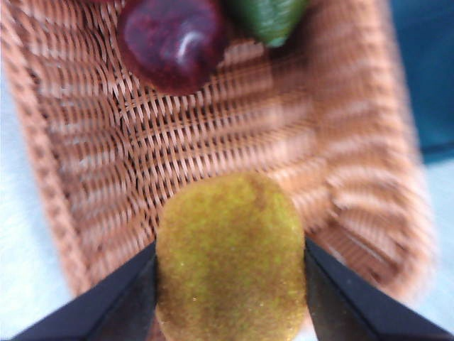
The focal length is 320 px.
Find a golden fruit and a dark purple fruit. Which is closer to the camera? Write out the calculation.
Golden fruit: at (230, 256), depth ≈ 9.9 cm
Dark purple fruit: at (174, 42), depth ≈ 16.8 cm
Comparison: 9.9 < 16.8
Closer to the camera: golden fruit
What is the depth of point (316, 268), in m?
0.100
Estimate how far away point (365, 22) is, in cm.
16.7
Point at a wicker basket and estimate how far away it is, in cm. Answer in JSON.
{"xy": [213, 142], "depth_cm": 22.9}
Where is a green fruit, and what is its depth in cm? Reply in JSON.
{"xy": [269, 17], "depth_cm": 18.0}
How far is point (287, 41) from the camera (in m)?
0.218
